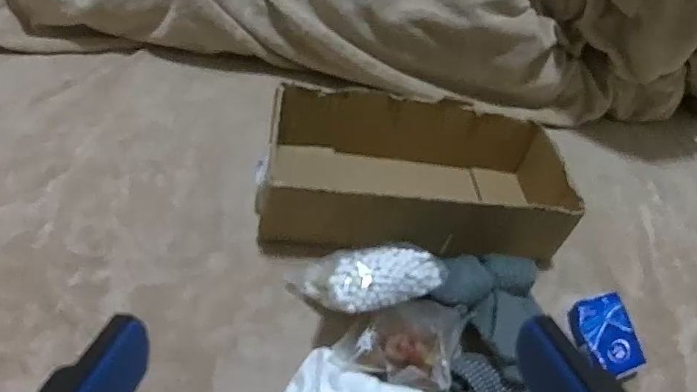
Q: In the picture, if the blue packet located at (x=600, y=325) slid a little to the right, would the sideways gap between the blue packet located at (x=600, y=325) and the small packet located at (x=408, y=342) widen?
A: yes
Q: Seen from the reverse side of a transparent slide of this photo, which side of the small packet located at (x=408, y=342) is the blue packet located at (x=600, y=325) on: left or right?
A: left
